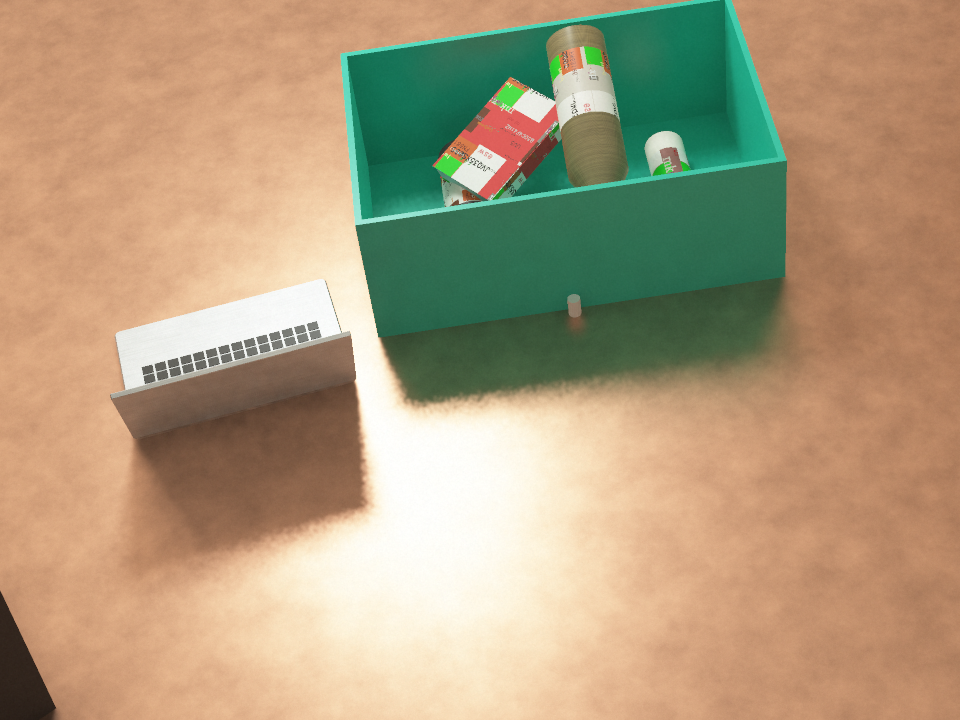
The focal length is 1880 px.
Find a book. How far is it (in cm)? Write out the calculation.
Position in the image: (502, 143)
Endpoints: (465, 188), (545, 96)
Size in pixels = √((545 - 465)² + (188 - 96)²) = 122 px
Actual size ≈ 18.7 cm
Distance from the camera = focal length · actual size / size in pixels = 1880 · 18.7 / 122 = 288.2 cm
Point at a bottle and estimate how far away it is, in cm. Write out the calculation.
Position in the image: (586, 106)
Endpoints: (557, 109), (615, 99)
Size in pixels = √((615 - 557)² + (109 - 99)²) = 59 px
Actual size ≈ 8.5 cm
Distance from the camera = focal length · actual size / size in pixels = 1880 · 8.5 / 59 = 270.8 cm
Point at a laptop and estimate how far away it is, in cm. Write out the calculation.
Position in the image: (229, 343)
Endpoints: (124, 386), (340, 328)
Size in pixels = √((340 - 124)² + (386 - 328)²) = 224 px
Actual size ≈ 32.2 cm
Distance from the camera = focal length · actual size / size in pixels = 1880 · 32.2 / 224 = 270.3 cm
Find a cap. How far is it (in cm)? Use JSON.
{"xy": [574, 305], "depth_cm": 271.3}
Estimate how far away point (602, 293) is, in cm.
272.9
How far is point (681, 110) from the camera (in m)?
3.00
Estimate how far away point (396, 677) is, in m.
2.33
